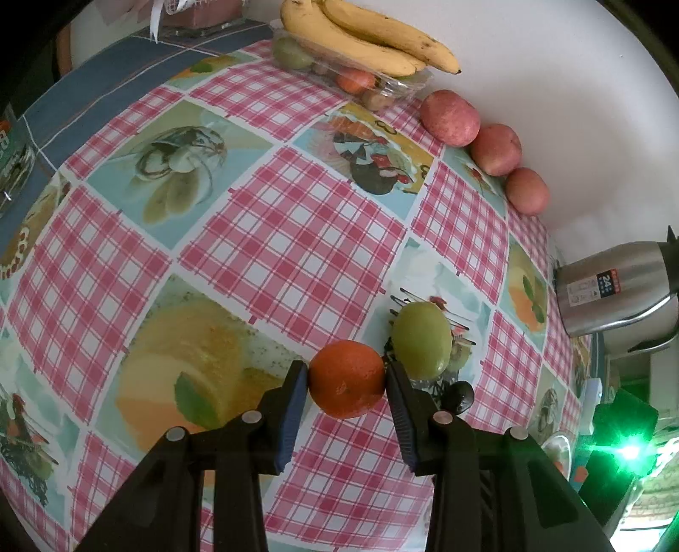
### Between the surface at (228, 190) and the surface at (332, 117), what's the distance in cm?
12.7

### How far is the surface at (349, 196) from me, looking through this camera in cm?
18.8

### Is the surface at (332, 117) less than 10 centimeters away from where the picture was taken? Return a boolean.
false

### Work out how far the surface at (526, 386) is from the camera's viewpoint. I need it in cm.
22.8

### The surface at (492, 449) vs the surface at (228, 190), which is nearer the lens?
surface at (492, 449)

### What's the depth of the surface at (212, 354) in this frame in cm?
12.9

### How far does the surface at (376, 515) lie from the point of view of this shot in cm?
13.9

